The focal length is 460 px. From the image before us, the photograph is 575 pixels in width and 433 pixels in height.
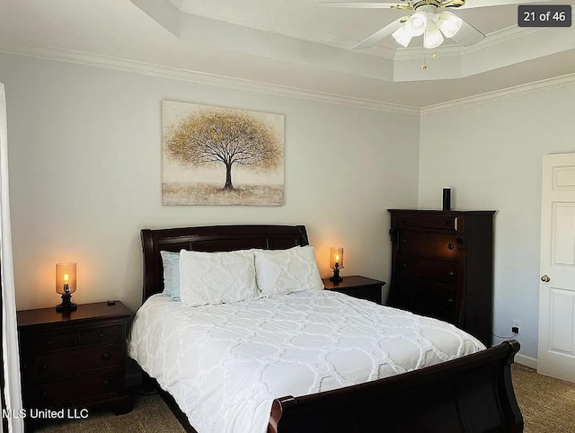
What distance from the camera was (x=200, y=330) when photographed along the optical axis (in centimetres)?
265

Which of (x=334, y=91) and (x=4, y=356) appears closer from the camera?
(x=4, y=356)

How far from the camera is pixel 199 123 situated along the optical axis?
387cm

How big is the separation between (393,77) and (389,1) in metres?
1.50

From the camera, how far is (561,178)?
3.82 m

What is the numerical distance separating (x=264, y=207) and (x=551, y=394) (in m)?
2.78

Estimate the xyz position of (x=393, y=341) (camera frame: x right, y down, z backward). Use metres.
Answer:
(0.56, 0.66, -2.41)

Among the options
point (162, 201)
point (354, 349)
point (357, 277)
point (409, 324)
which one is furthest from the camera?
point (357, 277)

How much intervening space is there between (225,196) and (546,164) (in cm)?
279

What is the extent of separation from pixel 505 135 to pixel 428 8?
2595 mm

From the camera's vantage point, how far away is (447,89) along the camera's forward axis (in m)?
4.32

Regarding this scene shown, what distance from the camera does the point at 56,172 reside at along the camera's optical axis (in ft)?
10.9

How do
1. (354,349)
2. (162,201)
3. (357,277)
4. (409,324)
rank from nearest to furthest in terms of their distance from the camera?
(354,349) → (409,324) → (162,201) → (357,277)

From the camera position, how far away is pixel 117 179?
3555 mm

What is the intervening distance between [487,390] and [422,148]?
3.34 m

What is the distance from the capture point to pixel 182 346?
2609mm

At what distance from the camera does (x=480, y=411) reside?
7.52 ft

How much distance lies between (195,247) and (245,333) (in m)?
1.37

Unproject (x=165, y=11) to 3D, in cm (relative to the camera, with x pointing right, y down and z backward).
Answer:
(-76, -129, -286)

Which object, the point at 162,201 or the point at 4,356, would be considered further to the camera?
the point at 162,201

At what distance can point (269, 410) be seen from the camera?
5.96 feet

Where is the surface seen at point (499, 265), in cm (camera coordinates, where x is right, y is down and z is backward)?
(205, 47, -441)

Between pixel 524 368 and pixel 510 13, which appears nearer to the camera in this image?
pixel 510 13
